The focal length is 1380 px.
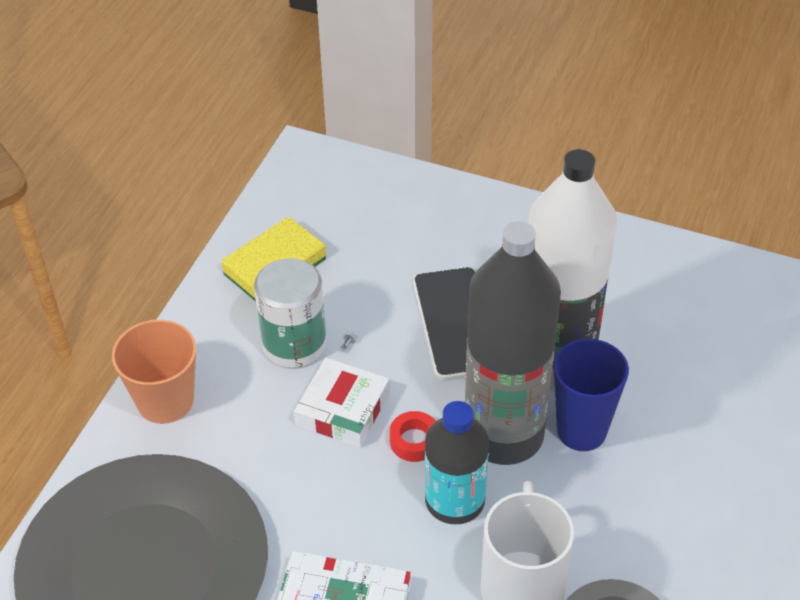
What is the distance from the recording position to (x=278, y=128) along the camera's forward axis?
3.11m

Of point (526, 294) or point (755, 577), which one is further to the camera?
point (755, 577)

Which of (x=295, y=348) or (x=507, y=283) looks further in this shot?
(x=295, y=348)

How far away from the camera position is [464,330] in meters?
1.58

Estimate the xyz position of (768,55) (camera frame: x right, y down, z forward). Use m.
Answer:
(0.872, -0.579, 3.265)

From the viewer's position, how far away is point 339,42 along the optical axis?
2.58 metres

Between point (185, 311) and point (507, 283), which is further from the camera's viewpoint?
point (185, 311)

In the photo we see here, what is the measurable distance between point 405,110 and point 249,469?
1300mm

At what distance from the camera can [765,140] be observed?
3070mm

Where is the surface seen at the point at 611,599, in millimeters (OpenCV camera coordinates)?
(206, 292, 1345)

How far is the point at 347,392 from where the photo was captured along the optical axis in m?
1.50

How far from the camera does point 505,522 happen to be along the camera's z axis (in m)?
1.35

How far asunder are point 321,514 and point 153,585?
0.18 meters

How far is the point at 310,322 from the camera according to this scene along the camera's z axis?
4.958ft

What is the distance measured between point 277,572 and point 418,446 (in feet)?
0.66

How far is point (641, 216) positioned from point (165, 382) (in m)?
1.68

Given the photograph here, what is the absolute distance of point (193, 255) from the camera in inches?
112.53
